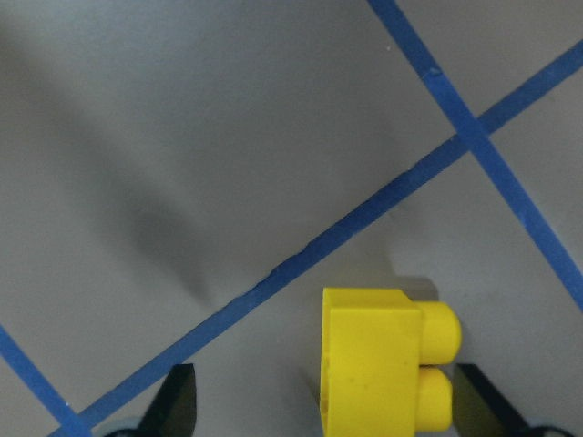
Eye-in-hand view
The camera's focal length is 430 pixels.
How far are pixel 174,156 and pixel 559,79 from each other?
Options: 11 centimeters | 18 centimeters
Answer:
18 centimeters
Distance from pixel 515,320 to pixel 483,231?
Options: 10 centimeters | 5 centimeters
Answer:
5 centimeters
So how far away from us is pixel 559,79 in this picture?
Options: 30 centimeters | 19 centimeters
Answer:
19 centimeters
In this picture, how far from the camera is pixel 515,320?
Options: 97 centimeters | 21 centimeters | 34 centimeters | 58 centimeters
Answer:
21 centimeters
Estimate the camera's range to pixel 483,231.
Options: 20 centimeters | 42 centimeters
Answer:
20 centimeters
